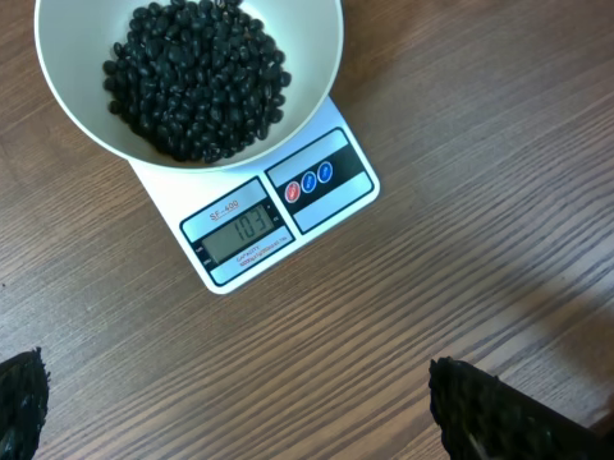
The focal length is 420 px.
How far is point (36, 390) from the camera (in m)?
0.09
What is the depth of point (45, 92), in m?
0.32
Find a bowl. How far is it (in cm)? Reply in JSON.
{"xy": [82, 26], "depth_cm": 25.4}
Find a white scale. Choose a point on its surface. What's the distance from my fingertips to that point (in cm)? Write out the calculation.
Where the fingertips would meet: pixel (244, 378), depth ≈ 9.5 cm
White scale: pixel (246, 212), depth ≈ 30.4 cm
Forward = object depth - fingertip depth = 30.4 - 9.5 = 20.9 cm
Right of the fingertips ≈ -0.1 cm
Down from the fingertips ≈ -4.7 cm
Straight-line distance = √(forward² + right² + down²) = √(20.9² + (-0.1)² + (-4.7)²) = 21.4 cm
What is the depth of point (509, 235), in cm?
33.9
